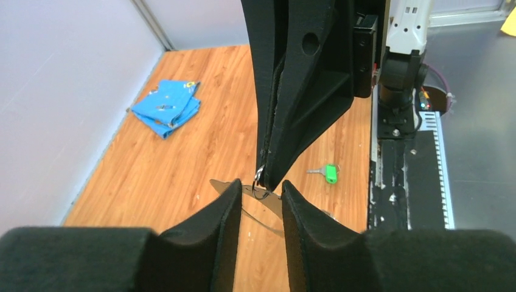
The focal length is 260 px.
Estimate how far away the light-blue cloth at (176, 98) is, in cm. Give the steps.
Real span ≈ 18.8 cm
Edge pixels: (147, 125), (194, 82)
Span in the image = √((194 - 147)² + (125 - 82)²) = 64 px
Depth = focal length × real span / span in the image = 260 × 18.8 / 64 = 76.4 cm
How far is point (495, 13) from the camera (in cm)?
63.4
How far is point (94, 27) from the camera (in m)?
0.727
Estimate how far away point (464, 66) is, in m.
0.585
